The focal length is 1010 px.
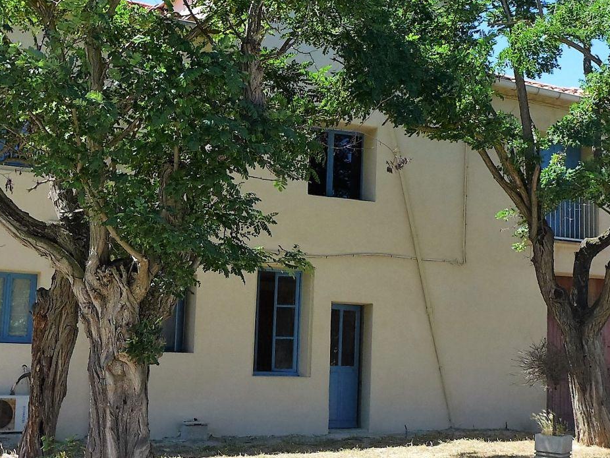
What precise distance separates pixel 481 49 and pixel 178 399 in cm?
601

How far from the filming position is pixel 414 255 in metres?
14.8

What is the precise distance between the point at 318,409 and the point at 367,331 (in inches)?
53.8

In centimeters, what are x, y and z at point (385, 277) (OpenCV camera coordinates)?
(116, 71, 1464)

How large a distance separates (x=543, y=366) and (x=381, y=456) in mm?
2523

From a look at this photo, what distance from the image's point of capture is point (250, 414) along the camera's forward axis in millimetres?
13656

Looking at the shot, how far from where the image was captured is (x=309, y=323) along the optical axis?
1413 centimetres

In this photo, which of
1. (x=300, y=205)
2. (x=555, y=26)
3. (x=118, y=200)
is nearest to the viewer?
(x=118, y=200)

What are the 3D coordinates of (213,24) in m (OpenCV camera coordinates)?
(-0.75, -1.72, 8.69)

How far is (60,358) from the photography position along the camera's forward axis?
1004 cm

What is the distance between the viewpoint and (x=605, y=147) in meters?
11.1

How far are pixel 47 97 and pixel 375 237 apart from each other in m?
8.43

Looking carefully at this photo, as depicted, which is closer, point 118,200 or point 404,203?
point 118,200

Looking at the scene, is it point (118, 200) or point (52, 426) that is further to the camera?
point (52, 426)

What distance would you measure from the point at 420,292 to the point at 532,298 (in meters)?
2.05

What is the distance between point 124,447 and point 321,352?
7026 mm

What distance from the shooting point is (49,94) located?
662cm

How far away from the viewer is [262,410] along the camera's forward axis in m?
13.7

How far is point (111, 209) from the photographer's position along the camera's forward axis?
6714 millimetres

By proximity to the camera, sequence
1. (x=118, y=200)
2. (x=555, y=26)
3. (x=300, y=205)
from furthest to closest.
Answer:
(x=300, y=205)
(x=555, y=26)
(x=118, y=200)

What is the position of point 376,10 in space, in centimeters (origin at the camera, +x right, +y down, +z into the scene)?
(65, -199, 922)

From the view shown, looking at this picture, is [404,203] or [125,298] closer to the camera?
[125,298]

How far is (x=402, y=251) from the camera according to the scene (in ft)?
48.4
